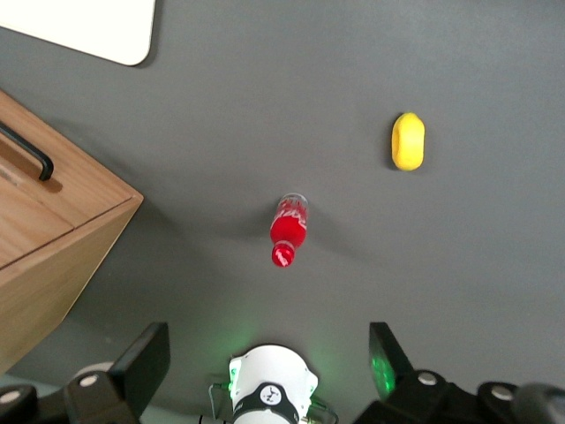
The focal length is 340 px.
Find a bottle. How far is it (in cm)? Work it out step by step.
Pixel: (289, 223)
Opposite edges: (270, 228), (305, 231)
Span in the image = √((305 - 270)² + (231 - 228)²) = 35 px
Real span ≈ 4.9 cm
Depth = focal length × real span / span in the image = 340 × 4.9 / 35 = 47.6 cm
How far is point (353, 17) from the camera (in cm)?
47.9
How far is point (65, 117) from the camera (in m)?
0.560
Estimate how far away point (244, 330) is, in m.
0.688
